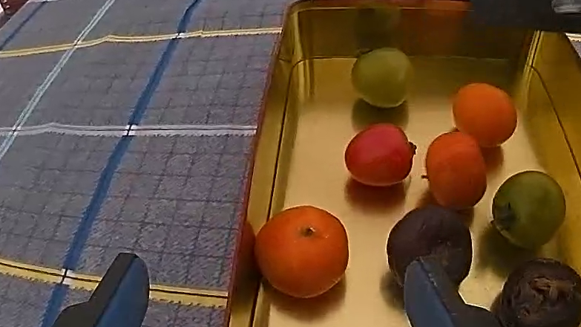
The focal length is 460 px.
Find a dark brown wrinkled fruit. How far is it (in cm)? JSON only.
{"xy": [542, 299], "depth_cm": 15.2}
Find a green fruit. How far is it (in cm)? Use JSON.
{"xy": [530, 202], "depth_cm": 17.9}
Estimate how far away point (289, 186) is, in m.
0.241
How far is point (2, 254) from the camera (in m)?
0.229
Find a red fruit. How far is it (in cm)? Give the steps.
Location: (381, 151)
Edge pixels: (351, 175), (407, 139)
Apparent size = √((407 − 351)² + (175 − 139)²) = 67 px
True size ≈ 3.3 cm
Depth = focal length × true size ÷ apparent size = 460 × 3.3 ÷ 67 = 22.7 cm
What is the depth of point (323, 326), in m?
0.187
